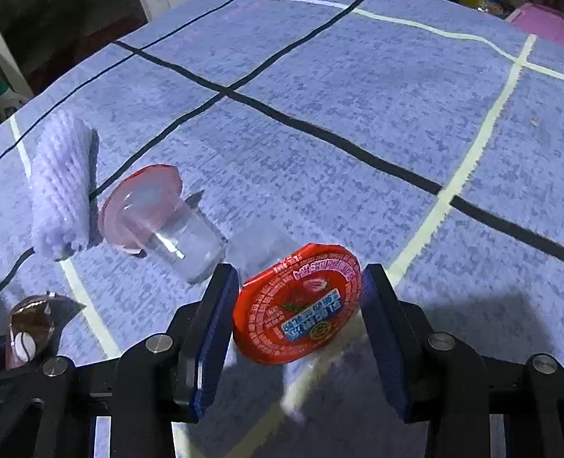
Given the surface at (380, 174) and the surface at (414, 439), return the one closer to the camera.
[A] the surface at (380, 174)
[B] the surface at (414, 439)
B

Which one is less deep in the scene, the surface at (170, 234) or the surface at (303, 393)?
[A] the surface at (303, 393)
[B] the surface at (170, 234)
A

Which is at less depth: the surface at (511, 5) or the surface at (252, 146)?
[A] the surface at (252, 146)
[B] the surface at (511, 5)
A

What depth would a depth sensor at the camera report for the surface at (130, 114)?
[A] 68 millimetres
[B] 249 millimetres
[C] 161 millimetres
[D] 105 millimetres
B

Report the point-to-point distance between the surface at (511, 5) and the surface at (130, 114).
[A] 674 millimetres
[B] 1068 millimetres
B

